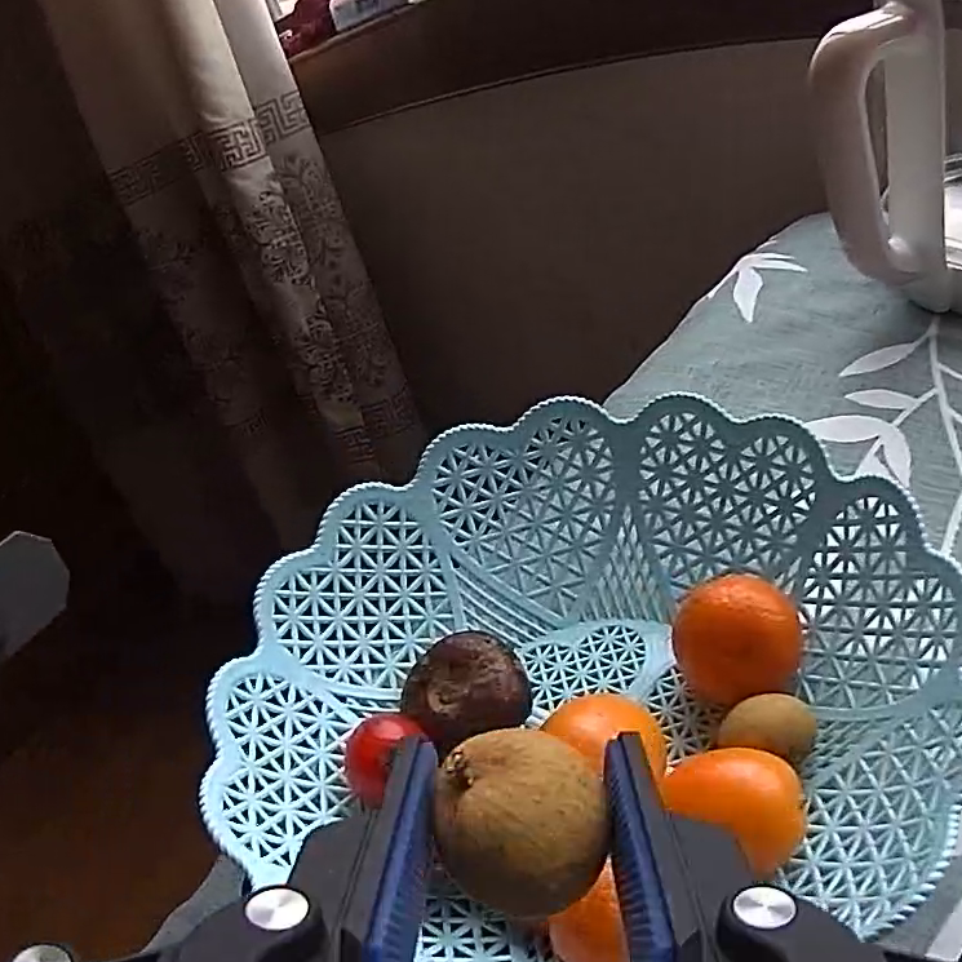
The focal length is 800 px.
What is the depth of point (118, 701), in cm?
155.4
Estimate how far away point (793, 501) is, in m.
0.248
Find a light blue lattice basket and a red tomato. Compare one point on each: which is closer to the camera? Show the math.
Light blue lattice basket: pixel (559, 533), depth: about 28.5 cm
Red tomato: pixel (366, 761), depth: about 22.2 cm
Depths: 22.2 < 28.5
Closer: red tomato
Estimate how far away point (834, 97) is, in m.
0.276
